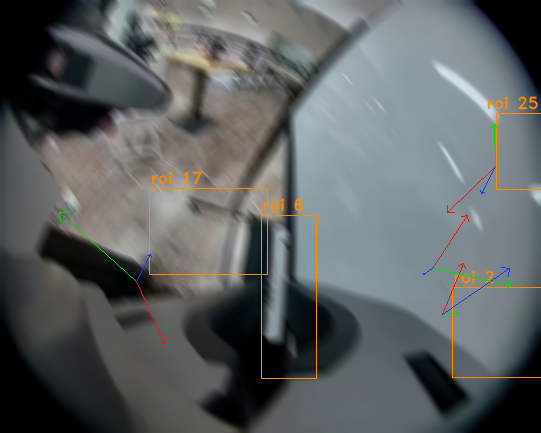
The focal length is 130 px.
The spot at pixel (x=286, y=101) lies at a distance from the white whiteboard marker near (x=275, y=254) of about 404.8 cm.
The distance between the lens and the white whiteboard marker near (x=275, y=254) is 12.1 cm.
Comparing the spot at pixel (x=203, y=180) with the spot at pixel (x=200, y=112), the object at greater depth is the spot at pixel (x=200, y=112).
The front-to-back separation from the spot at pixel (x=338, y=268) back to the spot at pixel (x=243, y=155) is 117.1 cm.
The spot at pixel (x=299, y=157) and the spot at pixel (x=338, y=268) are 17.8 cm apart.
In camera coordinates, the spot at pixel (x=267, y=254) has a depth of 12.6 cm.
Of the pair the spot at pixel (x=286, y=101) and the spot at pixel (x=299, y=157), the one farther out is the spot at pixel (x=286, y=101).
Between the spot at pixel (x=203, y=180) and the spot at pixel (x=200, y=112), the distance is 107.1 cm.
